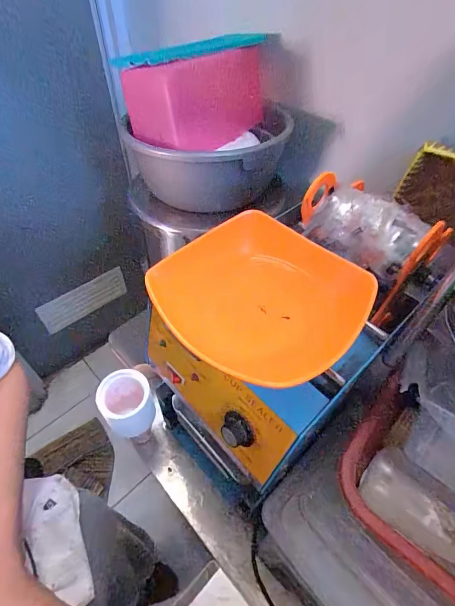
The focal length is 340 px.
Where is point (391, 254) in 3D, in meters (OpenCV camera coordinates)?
(0.183, -0.054, 0.379)

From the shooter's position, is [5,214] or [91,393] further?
[91,393]

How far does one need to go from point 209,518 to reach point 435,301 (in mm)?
450

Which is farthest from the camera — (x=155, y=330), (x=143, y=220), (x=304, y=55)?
(x=143, y=220)

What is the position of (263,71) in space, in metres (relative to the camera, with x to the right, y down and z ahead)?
(0.053, -0.339, 0.488)

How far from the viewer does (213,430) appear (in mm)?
382

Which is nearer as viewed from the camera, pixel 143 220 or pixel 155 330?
pixel 155 330

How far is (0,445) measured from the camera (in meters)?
0.295

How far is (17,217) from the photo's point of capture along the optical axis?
900 millimetres

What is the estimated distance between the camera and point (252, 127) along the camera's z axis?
63.3 centimetres

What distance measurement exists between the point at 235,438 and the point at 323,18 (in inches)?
18.43

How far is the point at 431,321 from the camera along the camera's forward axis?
30.4 cm

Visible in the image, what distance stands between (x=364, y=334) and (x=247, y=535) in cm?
35.8

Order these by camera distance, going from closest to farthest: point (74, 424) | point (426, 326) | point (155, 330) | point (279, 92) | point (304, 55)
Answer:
point (426, 326), point (155, 330), point (304, 55), point (279, 92), point (74, 424)

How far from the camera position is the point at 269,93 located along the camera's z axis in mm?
538

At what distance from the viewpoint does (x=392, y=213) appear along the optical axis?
39.0 cm

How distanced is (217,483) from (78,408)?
956mm

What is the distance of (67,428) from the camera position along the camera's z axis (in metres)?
1.270

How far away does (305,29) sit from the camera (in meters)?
0.395

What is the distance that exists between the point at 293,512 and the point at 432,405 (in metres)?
0.186

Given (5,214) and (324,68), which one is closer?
(324,68)

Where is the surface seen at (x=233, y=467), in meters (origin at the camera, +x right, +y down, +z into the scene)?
(0.007, 0.181, 0.377)

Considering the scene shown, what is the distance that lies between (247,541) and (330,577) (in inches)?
7.02
